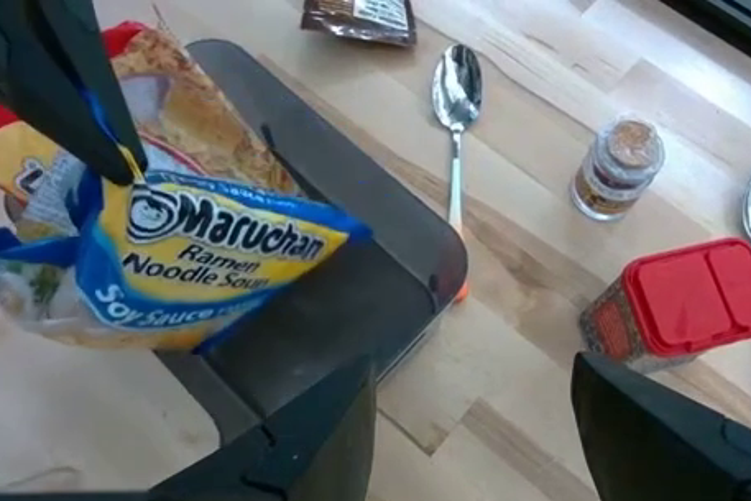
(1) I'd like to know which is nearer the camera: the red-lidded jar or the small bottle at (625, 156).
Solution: red-lidded jar
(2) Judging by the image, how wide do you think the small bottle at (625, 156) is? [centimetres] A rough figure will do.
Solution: 4
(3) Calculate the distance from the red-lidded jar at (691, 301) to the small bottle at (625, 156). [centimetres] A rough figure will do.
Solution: 9
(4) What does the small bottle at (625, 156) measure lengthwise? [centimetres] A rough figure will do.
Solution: 6
